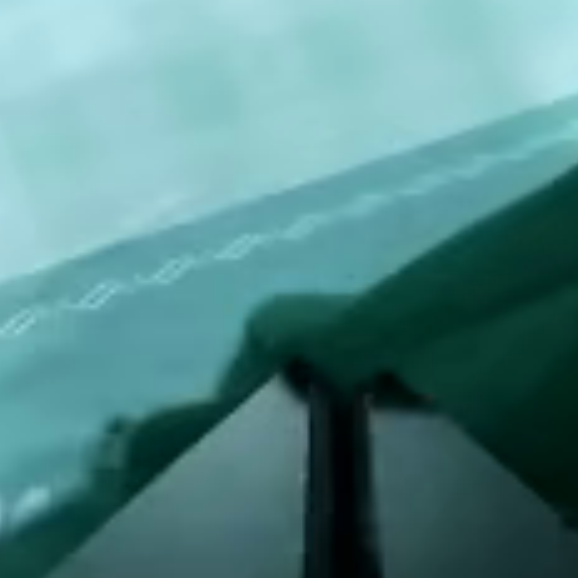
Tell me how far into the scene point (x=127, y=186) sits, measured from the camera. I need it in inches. Maybe 20.7 in.
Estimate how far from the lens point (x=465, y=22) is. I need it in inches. Roughly 24.0 in from the viewpoint.
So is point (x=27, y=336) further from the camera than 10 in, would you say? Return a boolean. true
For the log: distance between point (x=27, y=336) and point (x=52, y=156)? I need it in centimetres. I get 7.9 cm.
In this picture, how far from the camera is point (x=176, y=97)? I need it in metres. Point (x=176, y=97) sits about 0.544 m away.
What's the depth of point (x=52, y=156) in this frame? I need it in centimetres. Roughly 51.6 cm.
